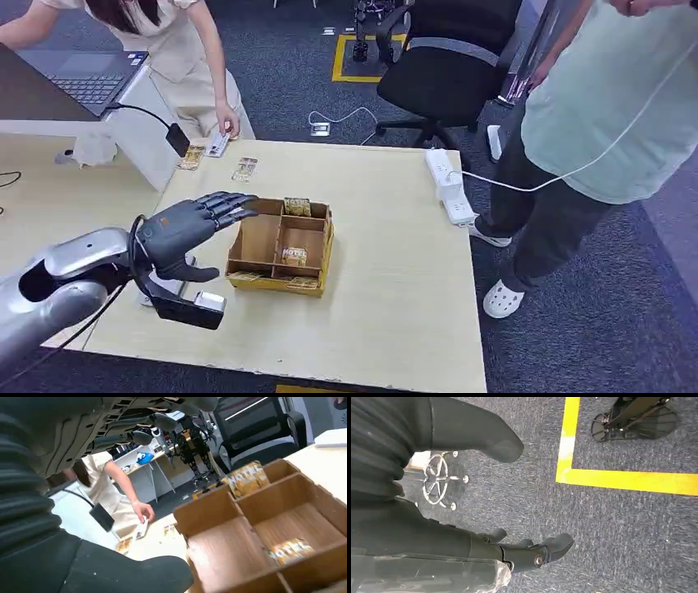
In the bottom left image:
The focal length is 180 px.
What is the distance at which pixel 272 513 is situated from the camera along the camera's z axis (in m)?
0.253

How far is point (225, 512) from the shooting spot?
28.0cm

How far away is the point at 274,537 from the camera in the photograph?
23.1 cm

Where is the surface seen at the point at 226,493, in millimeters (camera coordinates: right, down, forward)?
(74, -7, 268)

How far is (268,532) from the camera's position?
24.0 cm

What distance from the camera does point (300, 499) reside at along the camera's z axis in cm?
24.4

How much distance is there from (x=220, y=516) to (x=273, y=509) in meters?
0.077

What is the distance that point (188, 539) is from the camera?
0.954 feet

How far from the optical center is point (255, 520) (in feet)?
0.843

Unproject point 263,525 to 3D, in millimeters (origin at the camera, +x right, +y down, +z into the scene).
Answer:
(123, 39, 252)

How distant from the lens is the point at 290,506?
0.248m

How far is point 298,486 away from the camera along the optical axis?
0.236 meters

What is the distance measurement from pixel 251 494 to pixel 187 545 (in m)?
0.123

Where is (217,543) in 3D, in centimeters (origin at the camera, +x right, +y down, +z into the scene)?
(5.9, 6.7, 26.3)

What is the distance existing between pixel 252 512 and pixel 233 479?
0.055m
